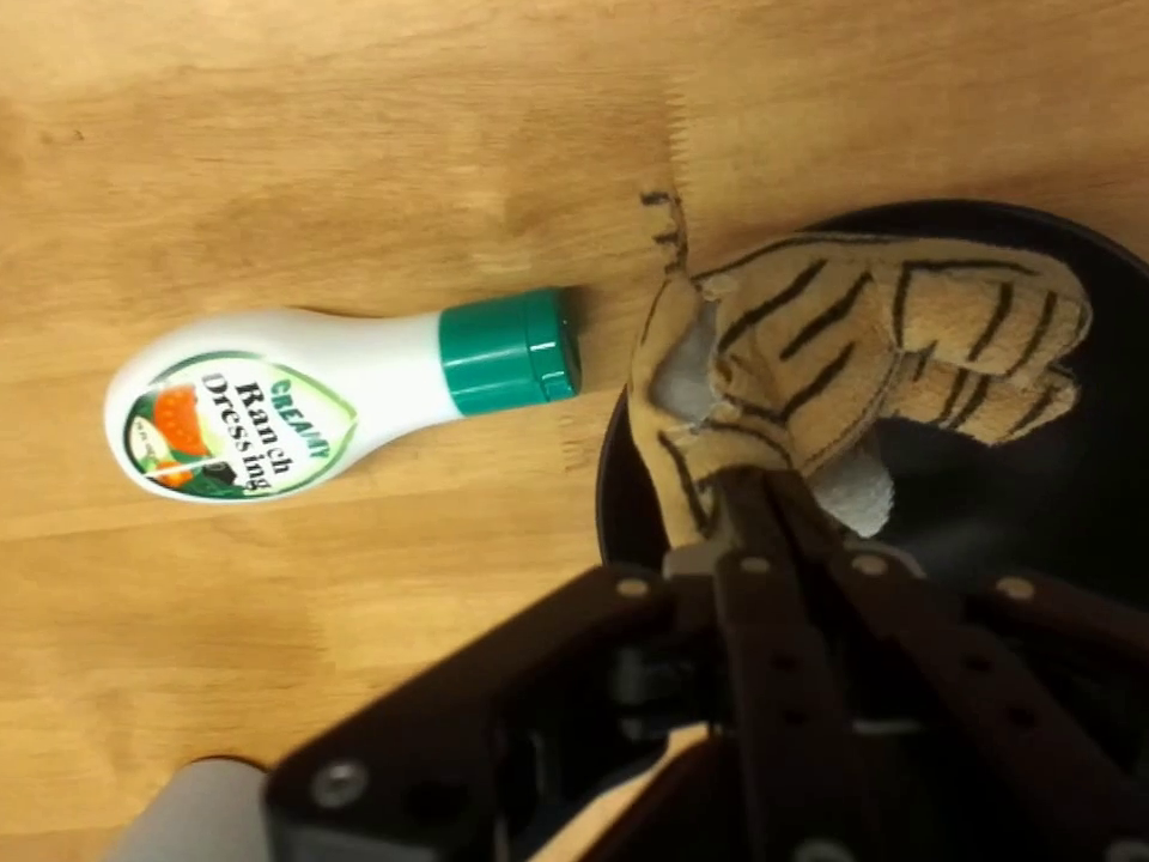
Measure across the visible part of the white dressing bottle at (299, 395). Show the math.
Actual size ≈ 14.8 cm
Endpoints: (107, 434), (575, 341)
Apparent size = √((575 − 107)² + (434 − 341)²) = 477 px
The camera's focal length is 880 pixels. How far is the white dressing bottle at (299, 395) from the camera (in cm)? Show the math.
Distance from the camera = focal length × actual size / apparent size = 880 × 14.8 / 477 = 27.3 cm
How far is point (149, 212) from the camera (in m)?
0.287
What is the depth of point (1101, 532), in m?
0.274
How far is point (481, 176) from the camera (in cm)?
27.6
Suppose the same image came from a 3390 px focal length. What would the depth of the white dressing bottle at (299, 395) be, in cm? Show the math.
Distance from the camera = focal length × actual size / apparent size = 3390 × 14.8 / 477 = 105.2 cm
